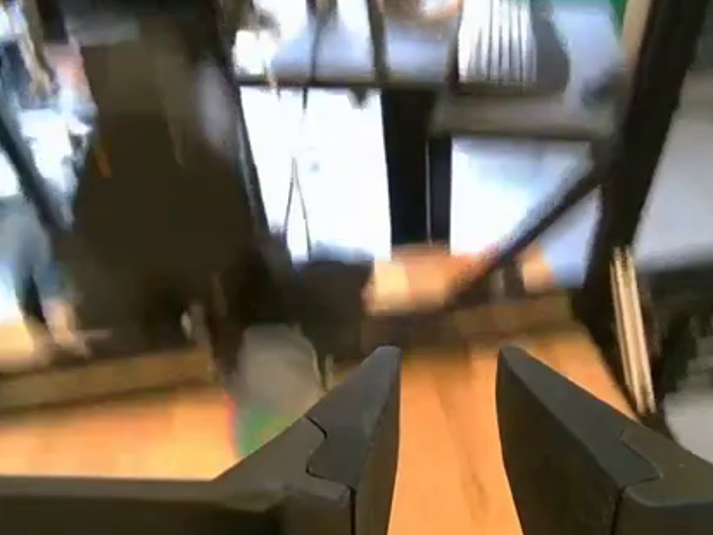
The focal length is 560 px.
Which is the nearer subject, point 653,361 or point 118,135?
point 118,135

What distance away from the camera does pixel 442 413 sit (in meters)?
0.59

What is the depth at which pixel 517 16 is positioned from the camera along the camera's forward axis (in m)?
1.19

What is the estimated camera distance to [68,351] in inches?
27.26

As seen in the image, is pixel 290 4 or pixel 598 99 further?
pixel 290 4

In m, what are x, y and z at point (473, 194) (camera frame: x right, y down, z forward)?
(0.462, -0.287, 2.166)

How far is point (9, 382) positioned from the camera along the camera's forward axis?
0.67m

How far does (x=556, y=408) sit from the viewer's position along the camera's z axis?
7.6cm

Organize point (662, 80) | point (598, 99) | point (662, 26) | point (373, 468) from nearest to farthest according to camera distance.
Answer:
point (373, 468), point (662, 26), point (662, 80), point (598, 99)

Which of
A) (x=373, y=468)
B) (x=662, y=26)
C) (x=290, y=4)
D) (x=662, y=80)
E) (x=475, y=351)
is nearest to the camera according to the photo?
(x=373, y=468)

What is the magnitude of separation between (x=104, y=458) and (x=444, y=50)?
2.611 ft

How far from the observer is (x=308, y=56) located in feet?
3.17

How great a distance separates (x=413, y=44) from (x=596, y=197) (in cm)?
57.8

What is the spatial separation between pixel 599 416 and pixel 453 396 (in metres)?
0.55

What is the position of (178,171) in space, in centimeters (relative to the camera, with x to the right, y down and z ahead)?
(-7.0, -3.8, 22.7)

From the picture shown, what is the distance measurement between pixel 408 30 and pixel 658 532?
1094mm

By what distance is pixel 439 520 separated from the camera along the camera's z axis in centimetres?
50.2

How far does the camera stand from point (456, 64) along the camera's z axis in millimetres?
1007

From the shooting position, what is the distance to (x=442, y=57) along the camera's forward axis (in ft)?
3.07

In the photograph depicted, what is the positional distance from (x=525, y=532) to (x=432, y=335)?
0.56 metres

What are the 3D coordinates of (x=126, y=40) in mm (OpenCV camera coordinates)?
(-88, -88, 221)

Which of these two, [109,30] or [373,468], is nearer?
[373,468]

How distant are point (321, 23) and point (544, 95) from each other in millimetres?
448
